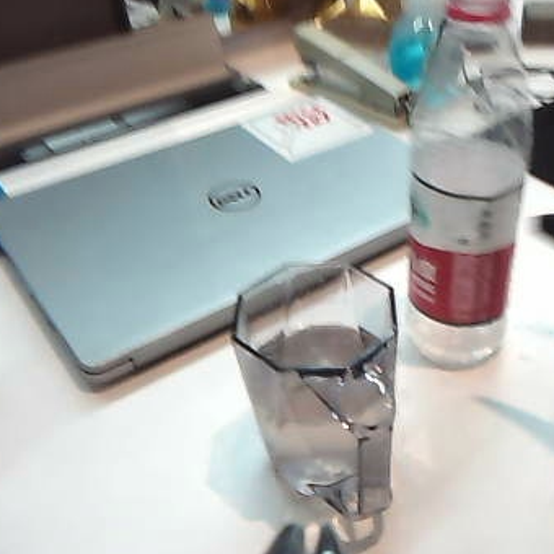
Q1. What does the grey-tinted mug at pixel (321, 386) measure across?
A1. 7 centimetres

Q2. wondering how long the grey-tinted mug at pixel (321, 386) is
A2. 12 centimetres

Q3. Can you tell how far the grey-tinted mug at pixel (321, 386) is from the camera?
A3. 32 centimetres

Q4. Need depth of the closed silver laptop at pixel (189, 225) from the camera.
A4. 54 centimetres

